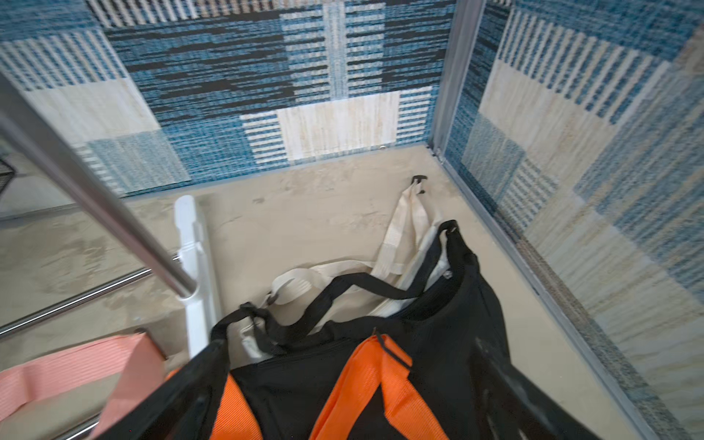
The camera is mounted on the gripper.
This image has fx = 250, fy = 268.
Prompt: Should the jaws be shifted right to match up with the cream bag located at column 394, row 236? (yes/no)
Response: yes

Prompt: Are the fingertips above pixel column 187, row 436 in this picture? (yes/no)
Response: yes

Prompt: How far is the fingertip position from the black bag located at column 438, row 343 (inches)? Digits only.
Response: 8.7

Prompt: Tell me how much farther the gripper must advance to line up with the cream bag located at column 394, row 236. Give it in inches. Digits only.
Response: 11.6

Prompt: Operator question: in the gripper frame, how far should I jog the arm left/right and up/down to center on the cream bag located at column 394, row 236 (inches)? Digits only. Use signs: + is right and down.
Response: (2.9, 4.8)

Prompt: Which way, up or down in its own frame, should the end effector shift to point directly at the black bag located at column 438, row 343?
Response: down

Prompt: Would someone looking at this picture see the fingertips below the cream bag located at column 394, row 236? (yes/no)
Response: yes

